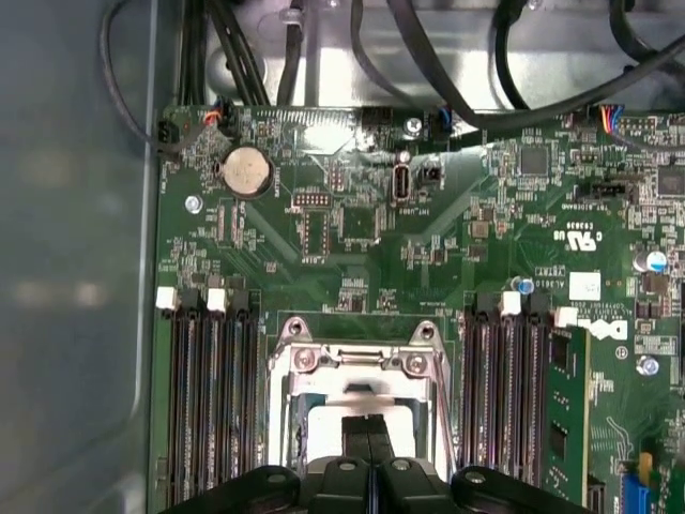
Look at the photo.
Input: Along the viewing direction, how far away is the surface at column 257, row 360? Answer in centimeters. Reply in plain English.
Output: Its depth is about 18.1 centimetres.
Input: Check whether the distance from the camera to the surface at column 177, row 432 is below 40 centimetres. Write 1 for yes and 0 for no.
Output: 1
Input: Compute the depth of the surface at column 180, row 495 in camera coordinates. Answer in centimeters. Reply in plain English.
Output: I'd estimate 18.1 centimetres.
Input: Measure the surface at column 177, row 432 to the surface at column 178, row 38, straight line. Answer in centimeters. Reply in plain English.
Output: Roughly 18.1 centimetres.
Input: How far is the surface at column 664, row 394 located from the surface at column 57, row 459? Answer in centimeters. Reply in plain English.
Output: 22.8 centimetres
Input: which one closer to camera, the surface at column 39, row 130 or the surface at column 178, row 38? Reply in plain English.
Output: the surface at column 39, row 130
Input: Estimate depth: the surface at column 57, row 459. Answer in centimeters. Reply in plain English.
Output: The depth is 13.0 centimetres.
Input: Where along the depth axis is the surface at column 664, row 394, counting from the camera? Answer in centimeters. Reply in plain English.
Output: The surface at column 664, row 394 sits about 17.6 centimetres away.
